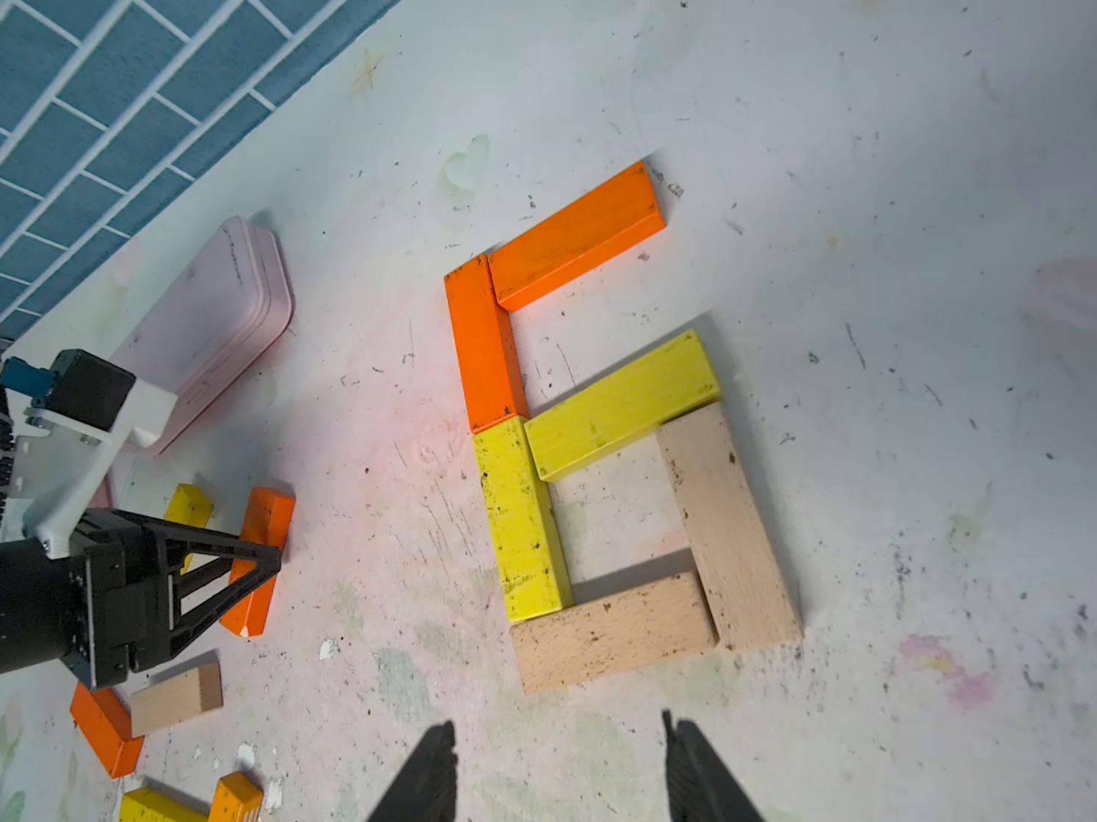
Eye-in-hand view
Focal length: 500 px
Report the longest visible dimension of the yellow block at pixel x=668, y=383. 88 mm
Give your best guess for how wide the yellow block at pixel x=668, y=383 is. 30 mm
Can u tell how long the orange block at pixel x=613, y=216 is 89 mm
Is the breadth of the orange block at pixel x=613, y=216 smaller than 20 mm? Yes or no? no
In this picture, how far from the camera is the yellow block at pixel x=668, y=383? 215 mm
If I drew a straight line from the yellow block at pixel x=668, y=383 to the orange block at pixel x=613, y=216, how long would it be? 83 mm
